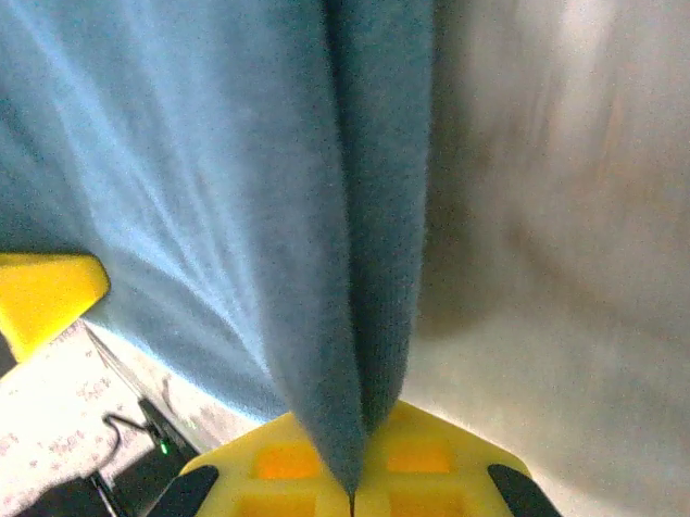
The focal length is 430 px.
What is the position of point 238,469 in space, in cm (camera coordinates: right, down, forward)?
(-1.6, 3.2, 6.3)

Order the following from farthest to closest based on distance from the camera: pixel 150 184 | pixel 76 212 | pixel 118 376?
1. pixel 118 376
2. pixel 76 212
3. pixel 150 184

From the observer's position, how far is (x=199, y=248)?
0.110 metres

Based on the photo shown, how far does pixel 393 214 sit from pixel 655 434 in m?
0.051

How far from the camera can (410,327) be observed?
0.246 ft

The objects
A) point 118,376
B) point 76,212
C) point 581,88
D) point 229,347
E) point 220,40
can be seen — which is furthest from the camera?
point 118,376

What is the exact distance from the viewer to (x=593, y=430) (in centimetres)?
6.9

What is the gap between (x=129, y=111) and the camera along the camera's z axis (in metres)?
0.106

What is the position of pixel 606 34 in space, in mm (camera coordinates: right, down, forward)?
(28, -24, 44)

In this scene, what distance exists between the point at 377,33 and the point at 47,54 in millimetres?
116

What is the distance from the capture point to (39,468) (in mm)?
636

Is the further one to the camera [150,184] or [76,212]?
[76,212]

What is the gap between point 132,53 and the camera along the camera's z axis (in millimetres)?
94

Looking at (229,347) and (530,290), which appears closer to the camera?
(530,290)

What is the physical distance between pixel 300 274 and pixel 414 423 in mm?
34

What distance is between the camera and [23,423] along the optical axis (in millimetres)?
611

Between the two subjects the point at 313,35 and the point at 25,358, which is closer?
the point at 313,35

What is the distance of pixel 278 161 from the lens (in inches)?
2.72

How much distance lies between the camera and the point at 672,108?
0.043 metres

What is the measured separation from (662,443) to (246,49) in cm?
8.6

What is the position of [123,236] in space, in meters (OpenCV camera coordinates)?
(-0.077, -0.008, 0.146)

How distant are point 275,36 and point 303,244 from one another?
3.2 cm

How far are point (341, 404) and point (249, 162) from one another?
0.046 meters
